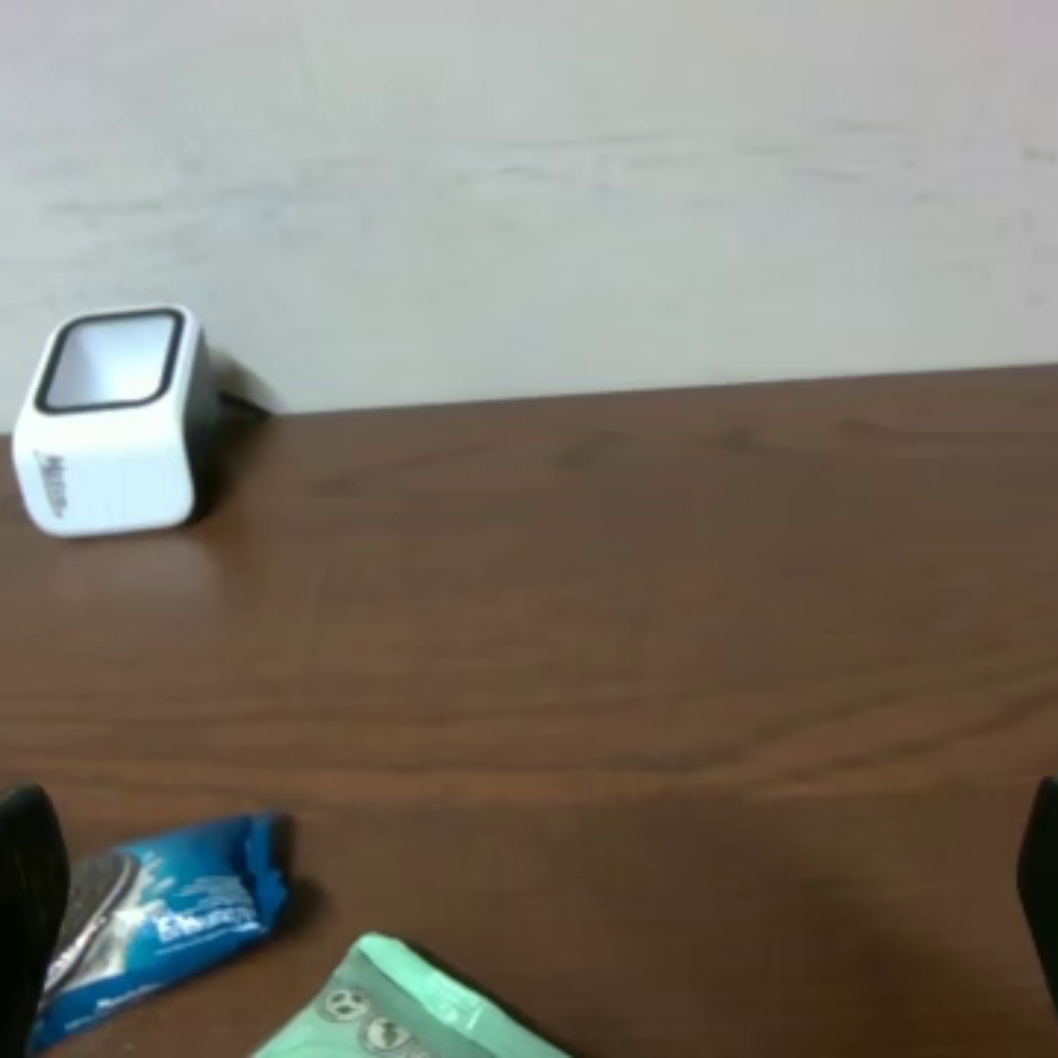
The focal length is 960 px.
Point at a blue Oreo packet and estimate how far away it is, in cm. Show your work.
Pixel: (174, 897)
Edge pixels: (113, 851), (177, 980)
Size in the image = √((177 − 113)² + (980 − 851)²) = 144 px
Actual size ≈ 4.1 cm
Distance from the camera = focal length × actual size / size in the image = 960 × 4.1 / 144 = 27.3 cm
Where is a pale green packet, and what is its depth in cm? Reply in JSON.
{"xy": [398, 1012], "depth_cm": 24.6}
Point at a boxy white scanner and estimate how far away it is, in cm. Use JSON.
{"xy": [116, 424], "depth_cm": 48.2}
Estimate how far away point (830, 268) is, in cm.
58.6
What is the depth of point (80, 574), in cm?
47.7
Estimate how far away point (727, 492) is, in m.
0.500
